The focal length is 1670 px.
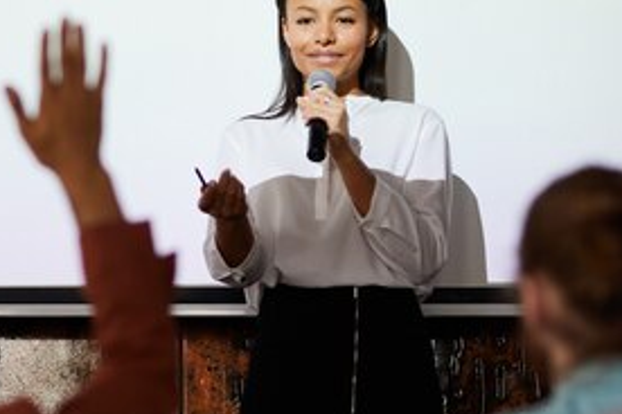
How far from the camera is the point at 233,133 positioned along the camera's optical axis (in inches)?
135

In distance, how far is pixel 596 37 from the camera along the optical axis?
3579 mm

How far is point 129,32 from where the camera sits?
11.7 feet

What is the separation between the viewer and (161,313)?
143 centimetres

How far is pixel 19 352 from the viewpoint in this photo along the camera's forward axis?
3.62 meters

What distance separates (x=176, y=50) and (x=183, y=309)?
552 millimetres

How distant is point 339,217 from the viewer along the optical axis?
10.5 feet

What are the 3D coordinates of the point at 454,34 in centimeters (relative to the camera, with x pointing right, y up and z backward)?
(30, 37, -358)

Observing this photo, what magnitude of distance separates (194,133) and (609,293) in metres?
2.18

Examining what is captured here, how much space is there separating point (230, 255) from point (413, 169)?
18.4 inches

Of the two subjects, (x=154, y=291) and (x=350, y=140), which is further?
(x=350, y=140)

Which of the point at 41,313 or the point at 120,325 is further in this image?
the point at 41,313

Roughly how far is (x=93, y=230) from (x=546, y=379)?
236 cm

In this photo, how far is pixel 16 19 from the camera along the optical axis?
3.58 m

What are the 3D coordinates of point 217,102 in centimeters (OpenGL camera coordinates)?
(-20, 22, -354)

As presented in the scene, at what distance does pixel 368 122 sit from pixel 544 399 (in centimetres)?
72

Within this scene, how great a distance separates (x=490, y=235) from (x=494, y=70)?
35 cm

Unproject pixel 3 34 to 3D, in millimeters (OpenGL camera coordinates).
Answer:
(-665, 373, -3577)

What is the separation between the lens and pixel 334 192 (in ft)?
10.6

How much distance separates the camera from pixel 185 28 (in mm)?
3558

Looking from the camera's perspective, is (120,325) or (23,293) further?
(23,293)
